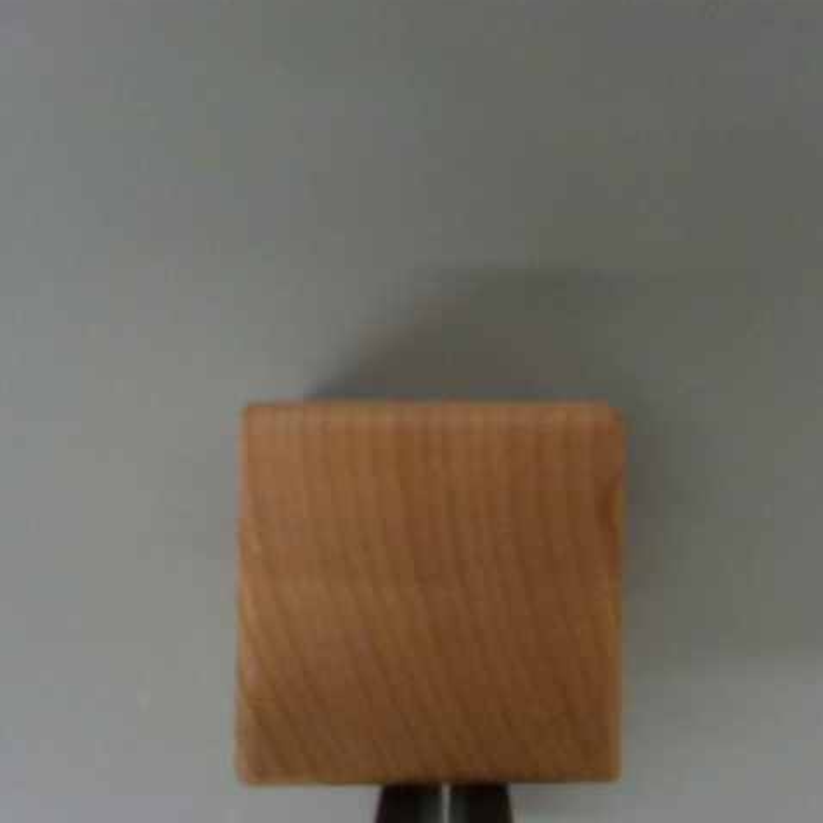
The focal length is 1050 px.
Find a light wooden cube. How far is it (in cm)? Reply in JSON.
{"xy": [432, 576], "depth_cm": 11.8}
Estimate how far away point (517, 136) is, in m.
0.16
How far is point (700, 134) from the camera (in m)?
0.16
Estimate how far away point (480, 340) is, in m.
0.16
